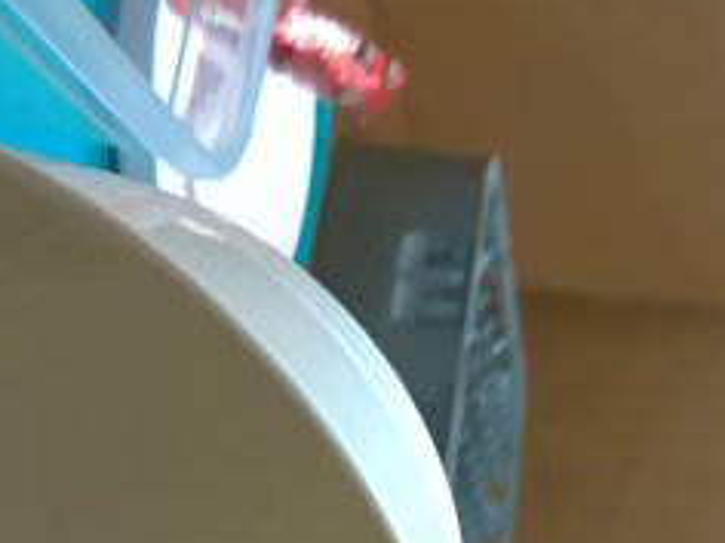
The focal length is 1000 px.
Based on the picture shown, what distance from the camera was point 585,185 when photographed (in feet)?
3.103

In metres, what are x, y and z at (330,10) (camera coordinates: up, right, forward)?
(0.155, -0.017, 0.624)

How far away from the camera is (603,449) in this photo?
1250 millimetres

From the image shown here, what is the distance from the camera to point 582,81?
2.555 ft

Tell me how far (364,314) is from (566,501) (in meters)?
0.713

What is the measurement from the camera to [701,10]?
673 millimetres

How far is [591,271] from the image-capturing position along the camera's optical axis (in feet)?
3.763

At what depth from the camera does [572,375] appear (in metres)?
1.295

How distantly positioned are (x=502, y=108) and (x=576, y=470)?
1.909ft

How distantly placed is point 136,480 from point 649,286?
3.573 ft

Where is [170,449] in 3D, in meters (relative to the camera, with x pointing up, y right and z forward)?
(-0.023, -0.024, 0.127)

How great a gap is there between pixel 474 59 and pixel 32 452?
2.251 feet

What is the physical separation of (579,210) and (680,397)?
40.3 centimetres

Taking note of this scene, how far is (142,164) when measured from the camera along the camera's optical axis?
19.8 cm

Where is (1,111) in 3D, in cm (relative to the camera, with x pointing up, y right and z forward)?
(4.4, -10.1, 30.0)

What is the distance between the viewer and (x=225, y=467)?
4.93 inches

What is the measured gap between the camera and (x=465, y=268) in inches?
24.47
